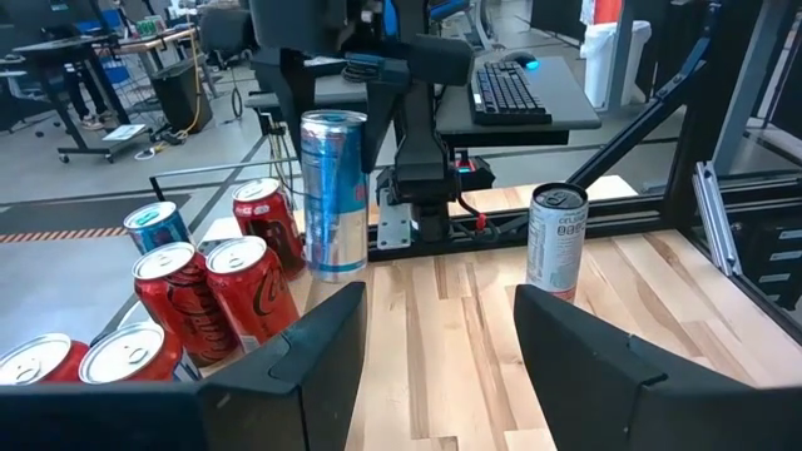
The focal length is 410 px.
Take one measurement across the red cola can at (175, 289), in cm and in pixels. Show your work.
True span ≈ 12.5 cm
Endpoints: (159, 248), (206, 364)
Span in the image = √((206 - 159)² + (364 - 248)²) = 125 px
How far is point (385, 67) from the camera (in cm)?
26.7
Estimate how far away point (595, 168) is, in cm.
54.3
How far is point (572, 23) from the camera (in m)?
4.571
